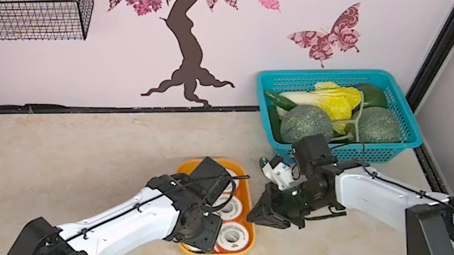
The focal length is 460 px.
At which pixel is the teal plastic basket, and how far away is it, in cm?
(271, 80), 118.3 cm
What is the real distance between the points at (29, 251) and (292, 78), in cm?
88.9
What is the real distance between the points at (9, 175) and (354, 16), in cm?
91.3
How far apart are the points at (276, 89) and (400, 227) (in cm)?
65.9
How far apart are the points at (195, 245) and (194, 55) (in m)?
0.541
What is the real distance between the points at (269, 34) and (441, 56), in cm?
42.2
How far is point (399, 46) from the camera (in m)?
1.140
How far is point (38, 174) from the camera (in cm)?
110.6
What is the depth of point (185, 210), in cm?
65.5
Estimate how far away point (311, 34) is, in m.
1.128
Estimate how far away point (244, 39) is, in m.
1.134
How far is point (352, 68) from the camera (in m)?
1.185
